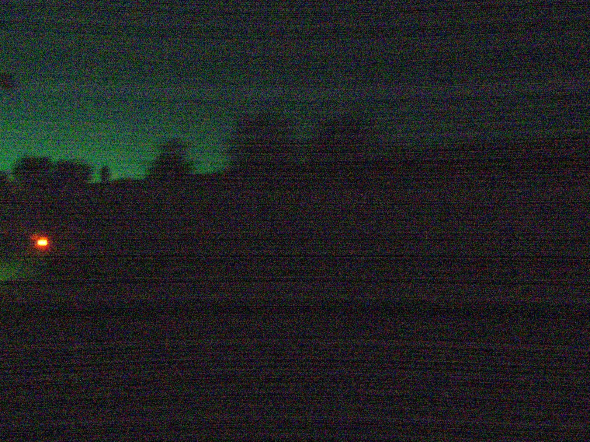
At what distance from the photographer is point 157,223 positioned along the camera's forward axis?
20.7m

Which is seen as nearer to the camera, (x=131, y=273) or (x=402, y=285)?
(x=402, y=285)

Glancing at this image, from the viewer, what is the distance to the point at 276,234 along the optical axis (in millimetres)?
16037

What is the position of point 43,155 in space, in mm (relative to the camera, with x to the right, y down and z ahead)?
(-29911, -7464, 41933)

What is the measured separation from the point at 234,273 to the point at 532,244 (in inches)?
355

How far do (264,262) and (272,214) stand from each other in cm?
611

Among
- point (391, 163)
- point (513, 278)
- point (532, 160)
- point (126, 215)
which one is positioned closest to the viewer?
point (513, 278)

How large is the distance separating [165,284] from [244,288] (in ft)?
8.11

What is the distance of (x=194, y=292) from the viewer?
8840 mm

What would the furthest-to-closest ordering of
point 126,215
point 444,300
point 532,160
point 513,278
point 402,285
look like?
point 126,215
point 532,160
point 513,278
point 402,285
point 444,300

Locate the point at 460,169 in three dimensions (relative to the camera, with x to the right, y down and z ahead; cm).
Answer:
(1122, -333, 2517)

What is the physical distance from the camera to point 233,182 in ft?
77.0

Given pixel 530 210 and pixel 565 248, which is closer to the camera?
pixel 565 248

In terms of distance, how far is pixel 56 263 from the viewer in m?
6.43

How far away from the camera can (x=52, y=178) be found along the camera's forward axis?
135ft

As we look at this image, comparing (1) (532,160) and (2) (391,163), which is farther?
(1) (532,160)

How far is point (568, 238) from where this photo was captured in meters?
10.8

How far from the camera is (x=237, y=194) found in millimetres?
24156

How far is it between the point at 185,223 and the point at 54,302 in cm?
1295

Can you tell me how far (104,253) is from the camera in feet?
57.5

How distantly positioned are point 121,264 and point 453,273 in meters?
12.4

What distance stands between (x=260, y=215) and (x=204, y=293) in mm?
10614

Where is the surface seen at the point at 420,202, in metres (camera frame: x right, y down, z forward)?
(5.23, -0.72, 15.34)
